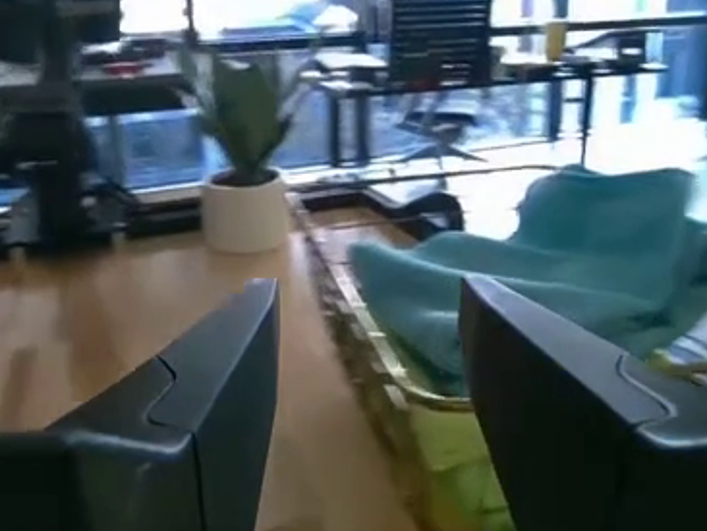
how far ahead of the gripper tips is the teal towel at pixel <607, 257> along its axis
0.236 metres
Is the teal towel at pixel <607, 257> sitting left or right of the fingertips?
right
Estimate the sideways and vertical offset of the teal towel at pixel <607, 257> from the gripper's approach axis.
right by 0.161 metres, down by 0.108 metres
